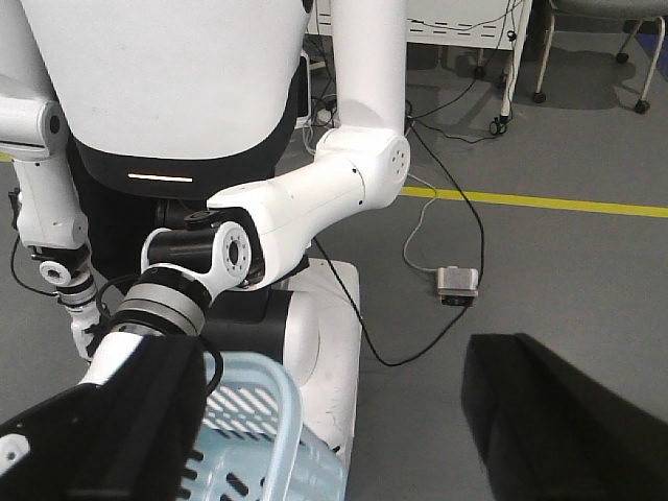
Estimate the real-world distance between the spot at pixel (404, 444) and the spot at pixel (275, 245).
90.8 centimeters
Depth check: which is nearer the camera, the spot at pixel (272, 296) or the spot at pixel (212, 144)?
The spot at pixel (212, 144)
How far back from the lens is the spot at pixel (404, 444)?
120.3 centimeters
